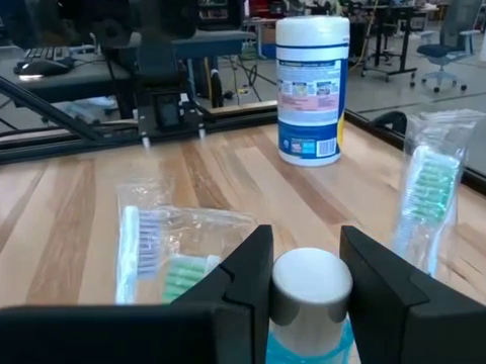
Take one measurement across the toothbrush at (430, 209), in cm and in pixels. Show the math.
Physical size ≈ 2.0 cm
Edges: (401, 204), (451, 214)
Apparent size = √((451 − 401)² + (214 − 204)²) = 51 px
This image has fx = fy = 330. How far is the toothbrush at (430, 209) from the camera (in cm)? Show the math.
Distance = focal length × physical size / apparent size = 330 × 2.0 / 51 = 12.9 cm
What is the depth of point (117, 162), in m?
0.567
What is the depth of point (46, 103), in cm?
55.9
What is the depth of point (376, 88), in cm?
442.2
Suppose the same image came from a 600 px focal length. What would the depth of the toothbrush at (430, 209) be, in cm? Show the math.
Distance = focal length × physical size / apparent size = 600 × 2.0 / 51 = 23.5 cm
